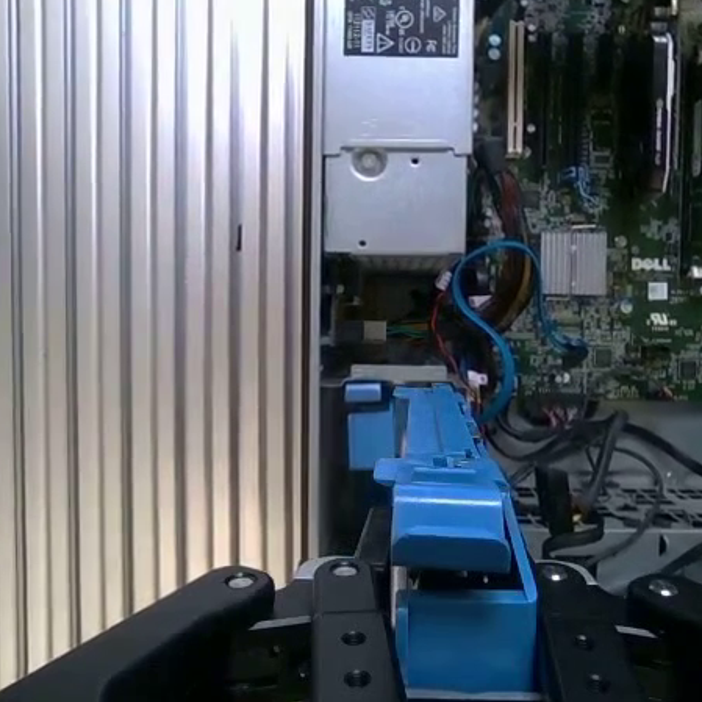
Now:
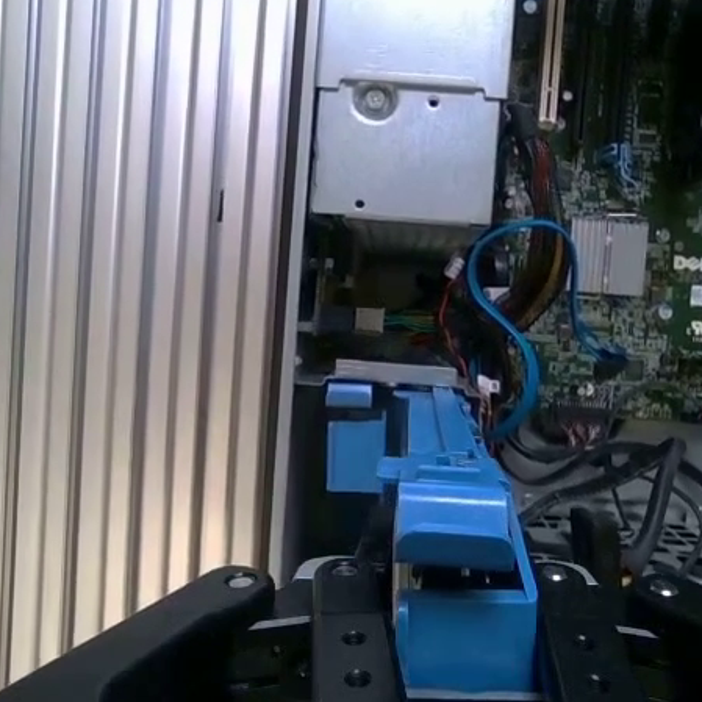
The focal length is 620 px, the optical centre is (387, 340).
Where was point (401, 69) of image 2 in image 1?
[388, 136]
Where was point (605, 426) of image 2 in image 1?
[581, 407]
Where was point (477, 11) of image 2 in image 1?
[444, 88]
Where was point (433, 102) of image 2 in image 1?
[415, 160]
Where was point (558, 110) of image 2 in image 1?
[524, 141]
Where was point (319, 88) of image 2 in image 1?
[325, 155]
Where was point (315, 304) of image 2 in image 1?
[331, 321]
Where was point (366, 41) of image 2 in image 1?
[359, 116]
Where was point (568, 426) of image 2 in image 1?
[549, 409]
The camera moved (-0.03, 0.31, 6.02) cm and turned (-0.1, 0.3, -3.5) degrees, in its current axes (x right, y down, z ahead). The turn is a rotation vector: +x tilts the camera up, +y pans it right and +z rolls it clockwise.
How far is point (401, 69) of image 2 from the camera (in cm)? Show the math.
Same point in image 1: (388, 136)
Lens distortion: small
Corrected for the turn = (388, 136) rotated by (0.1, -0.3, 3.5) degrees = (397, 135)
Disparity in y = 135 - 69 = 66 px
Pixels from centre = 135 - 340 = -205 px
Depth = (focal length × move down - pixels from centre × move ahead) / disparity = (620 × 0.31 - (-205) × 6.02) / 66 = (192.2 - (-1234.1)) / 66 = 1426.3 / 66 = 21.6 cm
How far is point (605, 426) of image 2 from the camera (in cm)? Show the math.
Same point in image 1: (581, 407)
Lens distortion: small
Corrected for the turn = (581, 407) rotated by (0.1, -0.3, 3.5) degrees = (573, 417)
Disparity in x = 573 - 605 = -32 px
Pixels from centre = 573 - 387 = 186 px
Depth = (focal length × move right - pixels from centre × move ahead) / disparity = (620 × (-0.03) - 186 × 6.02) / (-32) = (-18.6 - 1119.72) / (-32) = -1138.32 / (-32) = 35.6 cm
